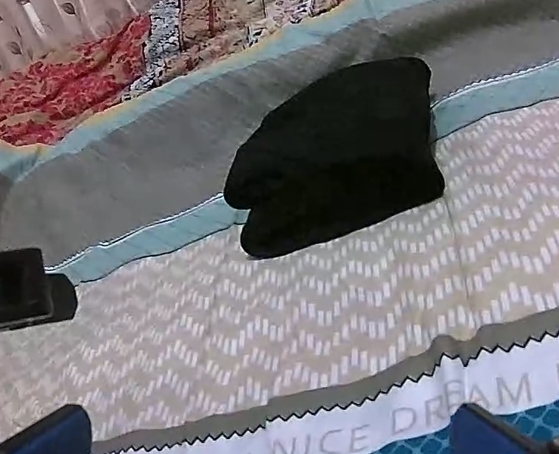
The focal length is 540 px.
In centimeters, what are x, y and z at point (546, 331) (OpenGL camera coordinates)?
(15.0, -5.5, -27.8)

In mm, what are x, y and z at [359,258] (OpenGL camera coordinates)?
(64, -25, -443)

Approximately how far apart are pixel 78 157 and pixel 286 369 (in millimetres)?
653

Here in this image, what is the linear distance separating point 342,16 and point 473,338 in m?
0.589

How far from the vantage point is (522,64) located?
574mm

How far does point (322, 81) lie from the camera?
0.602 metres

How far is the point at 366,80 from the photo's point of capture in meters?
0.557

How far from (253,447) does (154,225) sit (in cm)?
43.0

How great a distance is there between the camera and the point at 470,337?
11.91 inches

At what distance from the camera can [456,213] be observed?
410mm

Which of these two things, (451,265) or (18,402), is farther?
(18,402)

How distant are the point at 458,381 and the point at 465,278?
8.8 centimetres

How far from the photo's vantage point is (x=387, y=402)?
0.985 ft

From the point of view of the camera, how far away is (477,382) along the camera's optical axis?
276 mm

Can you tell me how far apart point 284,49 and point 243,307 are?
45.0 centimetres

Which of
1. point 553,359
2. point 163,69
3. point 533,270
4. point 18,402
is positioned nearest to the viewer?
point 553,359

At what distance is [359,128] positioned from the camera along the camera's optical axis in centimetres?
49.5

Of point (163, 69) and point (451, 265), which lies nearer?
point (451, 265)

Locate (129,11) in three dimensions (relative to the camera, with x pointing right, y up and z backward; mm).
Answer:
(-401, 595, -1386)

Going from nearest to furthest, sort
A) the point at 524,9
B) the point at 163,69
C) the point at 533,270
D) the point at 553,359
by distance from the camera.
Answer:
the point at 553,359, the point at 533,270, the point at 524,9, the point at 163,69

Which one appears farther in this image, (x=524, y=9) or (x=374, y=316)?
(x=524, y=9)

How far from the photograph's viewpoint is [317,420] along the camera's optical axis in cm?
31.6

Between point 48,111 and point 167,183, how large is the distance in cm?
49.6
